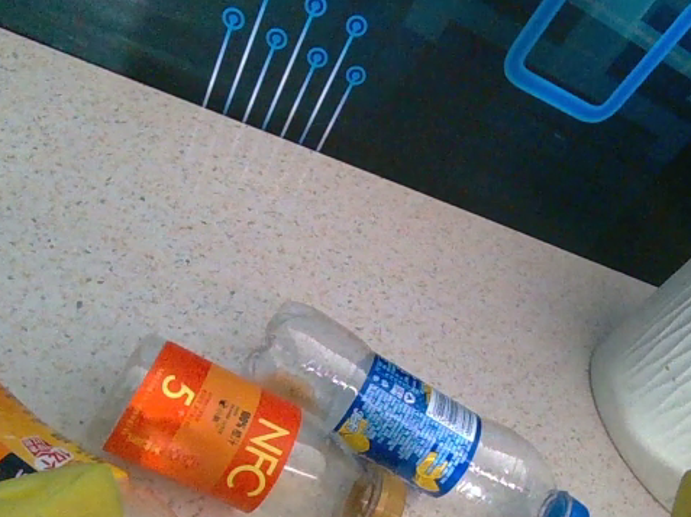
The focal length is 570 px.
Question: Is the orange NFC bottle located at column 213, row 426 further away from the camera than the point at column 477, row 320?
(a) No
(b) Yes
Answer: (a)

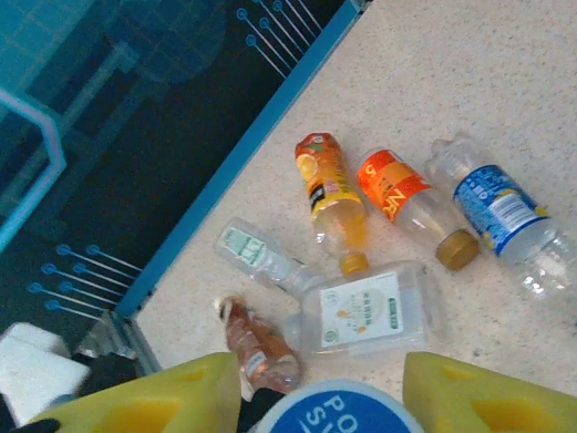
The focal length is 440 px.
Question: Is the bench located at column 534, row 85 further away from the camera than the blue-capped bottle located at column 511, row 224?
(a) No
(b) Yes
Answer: (b)

